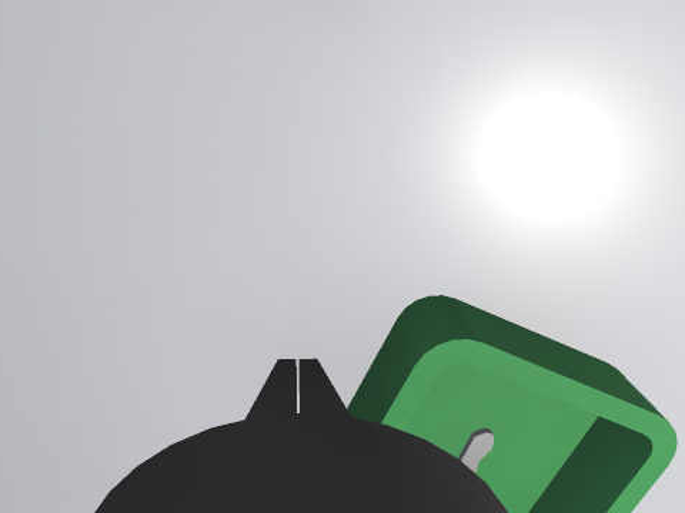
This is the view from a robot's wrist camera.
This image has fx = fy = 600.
Q: Distance, the point at column 32, row 369 to the tray near column 523, row 422?
1) 165 millimeters 2) 80 millimeters 3) 336 millimeters 4) 688 millimeters
A: 1)
Q: So how far is the point at column 64, row 69 from the point at column 607, row 70?
1) 150 millimeters 2) 85 millimeters 3) 263 millimeters 4) 461 millimeters
A: 1)
Q: I'd like the distance from the camera to the point at column 458, row 247.
1) 269 millimeters 2) 185 millimeters
A: 2)
Q: How far off is the tray near column 523, row 422 from whoever took this picture?
1) 130 millimeters 2) 82 millimeters 3) 52 millimeters 4) 207 millimeters
A: 4)
Q: How far is the point at column 69, row 113 from where the picture was taken?
1) 162 millimeters 2) 228 millimeters 3) 322 millimeters 4) 115 millimeters
A: 1)
Q: What's the depth to the point at column 607, row 70?
1) 286 millimeters 2) 480 millimeters 3) 170 millimeters 4) 805 millimeters
A: 3)
Q: Which is nearer to the camera, would you say: the point at column 32, row 369 or the point at column 64, row 69?
1) the point at column 64, row 69 2) the point at column 32, row 369
A: 1)
